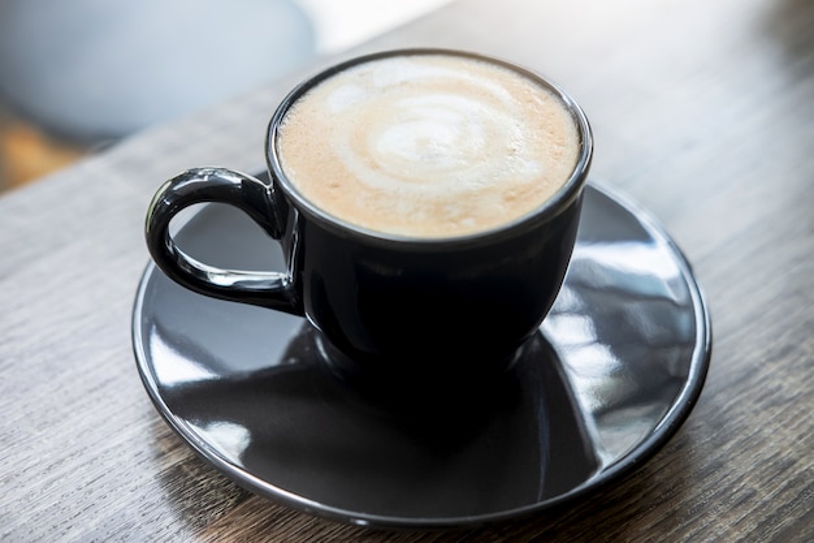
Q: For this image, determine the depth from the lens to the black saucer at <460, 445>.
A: 367mm
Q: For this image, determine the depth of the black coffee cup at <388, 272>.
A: 351mm
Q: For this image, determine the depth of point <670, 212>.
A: 466mm
